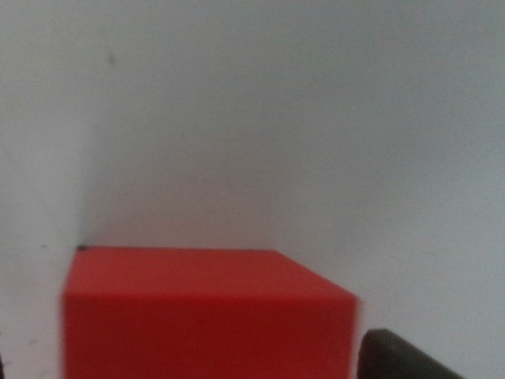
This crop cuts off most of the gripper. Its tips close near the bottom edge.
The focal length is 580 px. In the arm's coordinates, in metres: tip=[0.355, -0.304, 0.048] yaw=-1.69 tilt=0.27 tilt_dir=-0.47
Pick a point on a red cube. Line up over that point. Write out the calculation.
Red cube: pixel (207, 352)
Where the gripper would land: (185, 372)
Error right in the picture ≈ 0.003 m
Error up in the picture ≈ 0.006 m
Picture right, in the arm's axes = (cos(yaw), sin(yaw)) = (cos(-1.69), sin(-1.69)) = (-0.119, -0.993)
Picture up, in the arm's axes = (-sin(yaw), cos(yaw)) = (0.993, -0.119)
Move = error right * picture right + error up * picture up = 0.003 * (-0.119, -0.993) + 0.006 * (0.993, -0.119) = (0.006, -0.004) m
Target = tip + move = (0.355, -0.304) + (0.006, -0.004) = (0.361, -0.308) m
Length of the move = sqrt(0.006^2 + (-0.004)^2) = 0.007 m
Lined up to begin with (within 0.02 m)? 0.007 < 0.02, so yes
